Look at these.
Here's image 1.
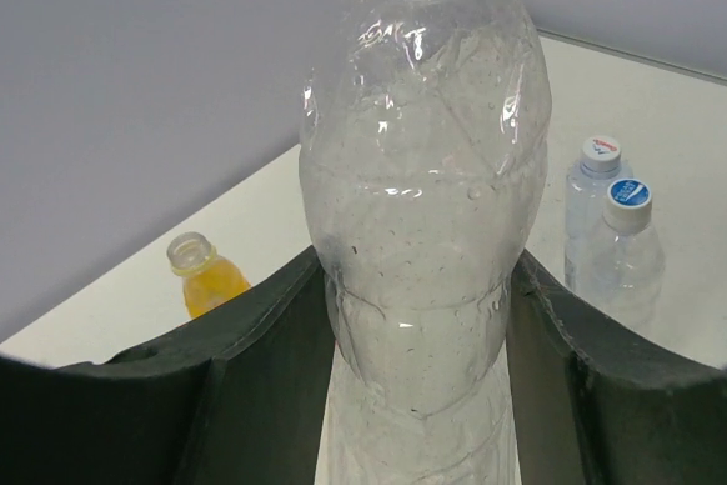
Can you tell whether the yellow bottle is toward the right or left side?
left
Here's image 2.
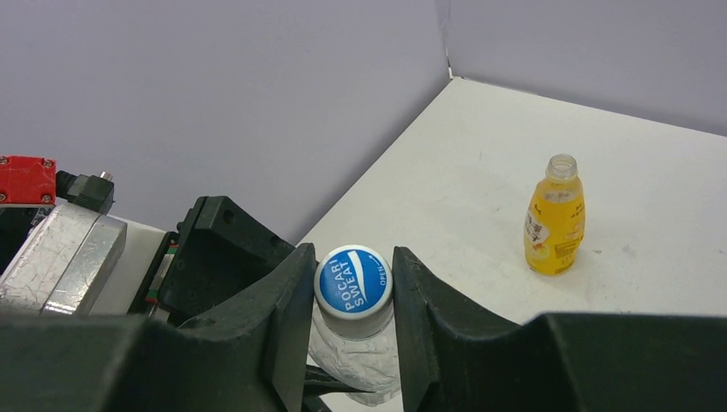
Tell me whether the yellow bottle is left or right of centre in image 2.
right
